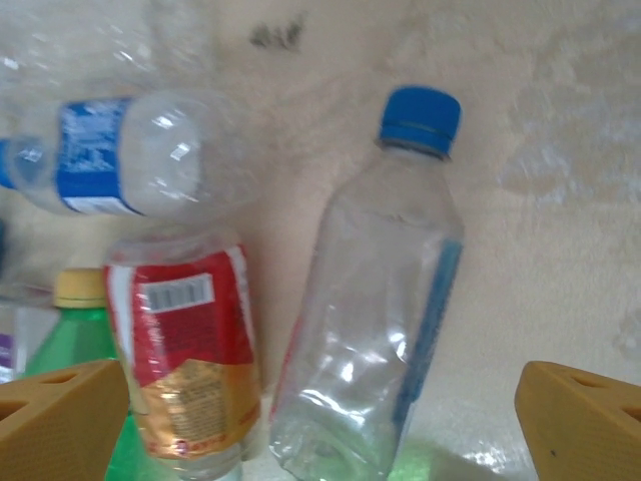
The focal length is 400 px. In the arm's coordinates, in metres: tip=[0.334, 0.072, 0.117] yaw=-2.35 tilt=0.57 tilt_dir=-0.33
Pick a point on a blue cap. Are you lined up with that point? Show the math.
Blue cap: at (422, 117)
Going straight down, the gripper lands at: (361, 336)
Gap right in the picture ≈ 0.022 m
Gap up in the picture ≈ 0.081 m
Picture right, in the arm's axes = (cos(yaw), sin(yaw)) = (cos(-2.35), sin(-2.35)) = (-0.703, -0.711)
Picture up, in the arm's axes = (-sin(yaw), cos(yaw)) = (0.711, -0.703)
Move = gap right × picture right + gap up × picture up = 0.022 × (-0.703, -0.711) + 0.081 × (0.711, -0.703) = (0.042, -0.073) m
New position = tip + move = (0.334, 0.072) + (0.042, -0.073) = (0.376, -0.001) m
Distance to move = √(0.042² + (-0.073)²) = 0.084 m
Lined up (within 0.02 m)? 0.084 ≥ 0.02, so no
